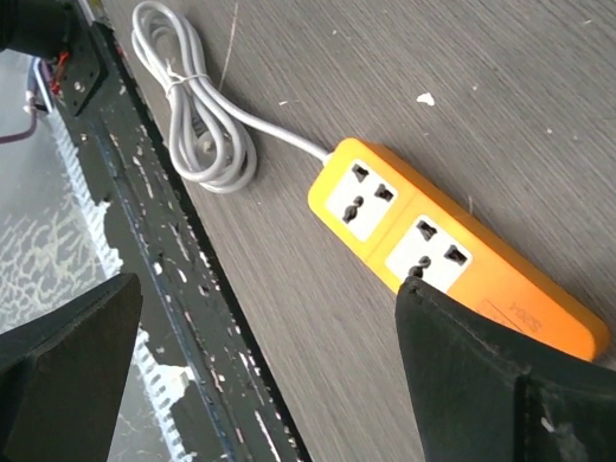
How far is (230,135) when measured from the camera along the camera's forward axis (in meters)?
0.353

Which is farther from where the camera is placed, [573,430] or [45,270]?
[45,270]

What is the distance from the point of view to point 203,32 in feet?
1.348

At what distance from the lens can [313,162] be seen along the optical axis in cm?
33.7

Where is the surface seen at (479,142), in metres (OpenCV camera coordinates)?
(0.088, -0.046, 0.271)

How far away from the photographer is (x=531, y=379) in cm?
7.8

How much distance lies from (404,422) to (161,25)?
1.145ft

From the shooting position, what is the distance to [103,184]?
488 millimetres

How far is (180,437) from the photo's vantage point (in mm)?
406

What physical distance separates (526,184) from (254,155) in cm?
18.3

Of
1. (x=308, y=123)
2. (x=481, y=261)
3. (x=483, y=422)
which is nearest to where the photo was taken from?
(x=483, y=422)

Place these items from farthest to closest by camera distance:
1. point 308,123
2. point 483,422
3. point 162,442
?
point 162,442 > point 308,123 > point 483,422

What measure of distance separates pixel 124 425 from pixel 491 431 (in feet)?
1.446

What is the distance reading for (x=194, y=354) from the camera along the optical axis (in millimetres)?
402

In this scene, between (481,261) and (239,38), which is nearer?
(481,261)

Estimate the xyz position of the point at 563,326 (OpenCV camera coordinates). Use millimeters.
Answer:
(104, 39, 217)

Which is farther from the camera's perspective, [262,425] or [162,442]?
[162,442]

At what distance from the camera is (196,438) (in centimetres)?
39.5

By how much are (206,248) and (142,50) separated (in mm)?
163

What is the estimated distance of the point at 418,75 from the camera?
29.3 cm

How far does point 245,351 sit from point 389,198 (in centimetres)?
16.7

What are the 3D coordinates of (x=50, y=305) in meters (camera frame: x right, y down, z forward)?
(-0.285, 0.082, 0.549)

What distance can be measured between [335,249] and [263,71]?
0.143 m
